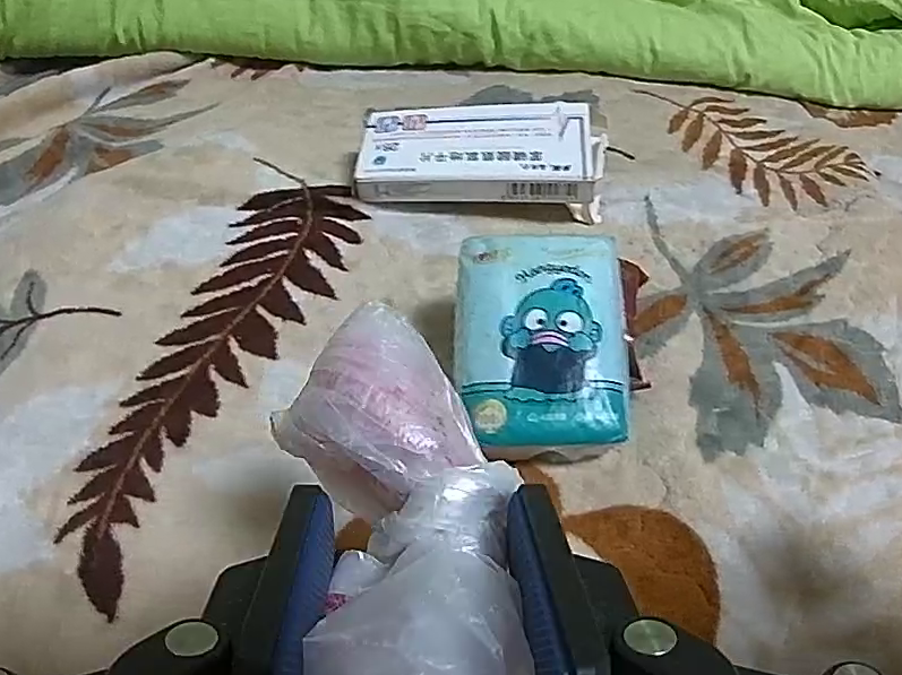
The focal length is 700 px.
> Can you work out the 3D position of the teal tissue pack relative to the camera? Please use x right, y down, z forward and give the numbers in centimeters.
(4.0, 0.8, 22.0)
